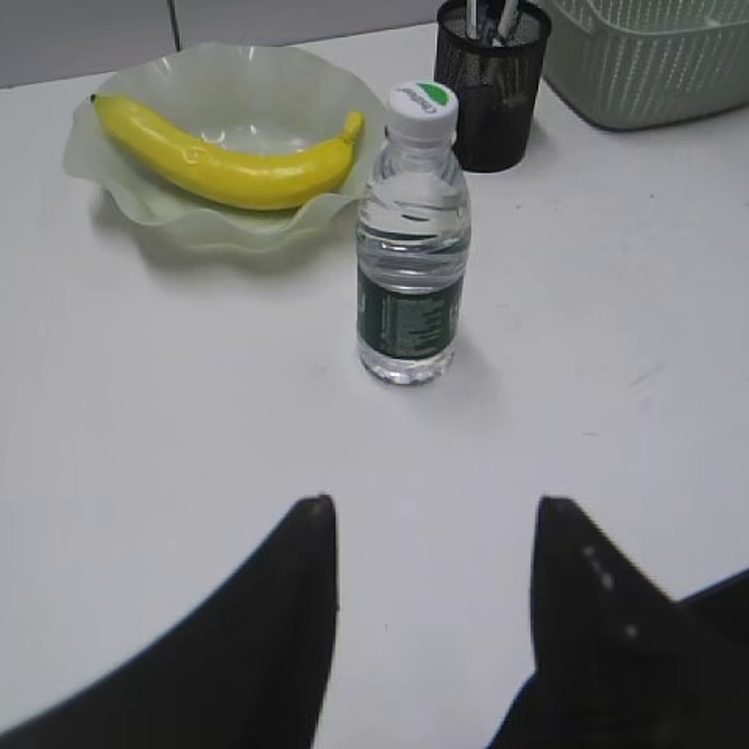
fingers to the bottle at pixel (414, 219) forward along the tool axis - 26.1 centimetres
